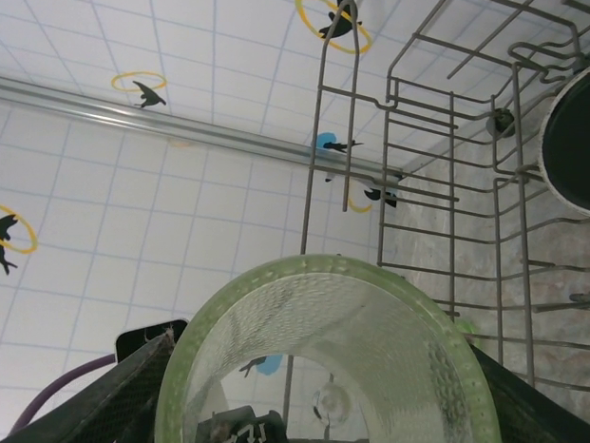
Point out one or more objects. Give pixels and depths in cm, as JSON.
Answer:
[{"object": "black mug", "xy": [573, 143], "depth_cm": 19.2}]

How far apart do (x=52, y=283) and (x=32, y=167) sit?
0.664ft

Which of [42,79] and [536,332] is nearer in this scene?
[536,332]

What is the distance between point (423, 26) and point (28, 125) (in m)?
0.656

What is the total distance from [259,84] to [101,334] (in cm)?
47.7

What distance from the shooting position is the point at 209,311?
2.89 inches

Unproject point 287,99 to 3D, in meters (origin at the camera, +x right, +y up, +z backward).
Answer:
(-0.012, 0.189, -0.575)

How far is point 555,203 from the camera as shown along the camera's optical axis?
1.168 ft

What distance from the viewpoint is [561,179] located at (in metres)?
0.197

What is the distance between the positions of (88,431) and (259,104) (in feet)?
1.902

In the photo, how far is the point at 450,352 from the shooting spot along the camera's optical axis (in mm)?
76

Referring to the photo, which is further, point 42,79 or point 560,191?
point 42,79

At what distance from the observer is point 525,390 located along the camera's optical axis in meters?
0.067

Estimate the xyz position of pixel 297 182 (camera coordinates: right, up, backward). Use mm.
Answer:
(6, 78, -740)

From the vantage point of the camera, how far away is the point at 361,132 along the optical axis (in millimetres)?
642

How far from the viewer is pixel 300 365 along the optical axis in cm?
66.8

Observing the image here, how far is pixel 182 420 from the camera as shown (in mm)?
67

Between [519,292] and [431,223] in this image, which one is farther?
[431,223]
